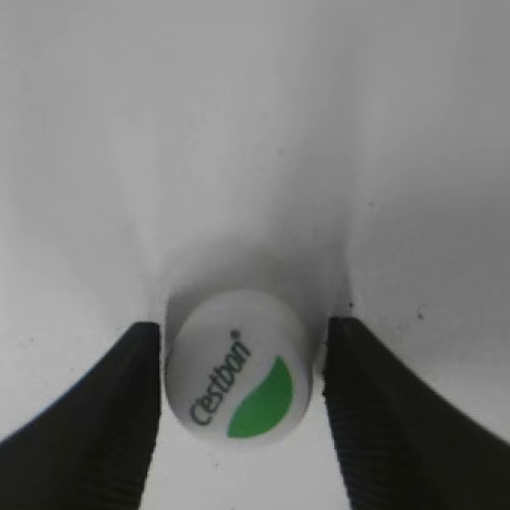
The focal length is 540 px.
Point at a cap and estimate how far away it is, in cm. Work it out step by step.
Pixel: (237, 382)
Endpoints: (238, 291), (238, 447)
Apparent size = 447 - 291 = 156 px
True size ≈ 3.1 cm
Depth = focal length × true size / apparent size = 540 × 3.1 / 156 = 10.7 cm
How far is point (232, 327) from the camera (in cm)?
10.5
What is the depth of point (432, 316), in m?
0.11
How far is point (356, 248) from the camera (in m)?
0.11
